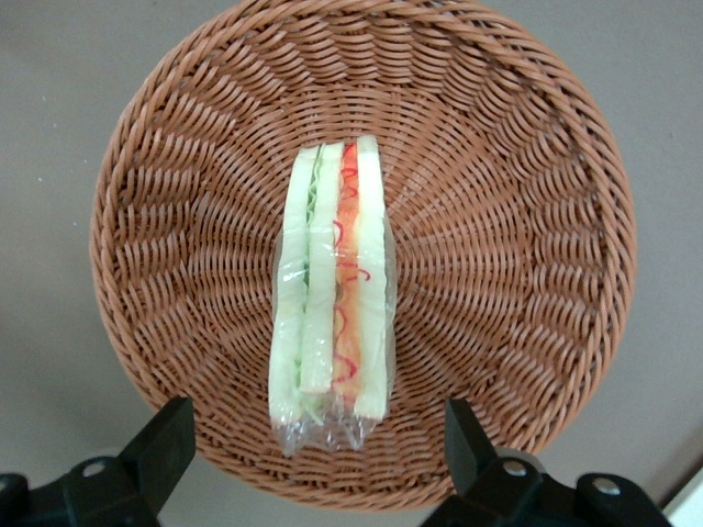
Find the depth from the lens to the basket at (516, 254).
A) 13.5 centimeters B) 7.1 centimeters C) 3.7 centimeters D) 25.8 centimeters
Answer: D) 25.8 centimeters
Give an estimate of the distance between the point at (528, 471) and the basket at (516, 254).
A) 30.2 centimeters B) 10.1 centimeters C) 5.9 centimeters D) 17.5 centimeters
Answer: D) 17.5 centimeters
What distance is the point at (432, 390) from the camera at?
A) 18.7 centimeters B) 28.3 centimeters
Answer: B) 28.3 centimeters
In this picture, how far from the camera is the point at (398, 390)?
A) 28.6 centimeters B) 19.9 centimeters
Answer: A) 28.6 centimeters
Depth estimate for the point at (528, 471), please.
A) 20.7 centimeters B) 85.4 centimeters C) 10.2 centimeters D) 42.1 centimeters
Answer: C) 10.2 centimeters
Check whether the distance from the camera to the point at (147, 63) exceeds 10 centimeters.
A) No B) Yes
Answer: B) Yes
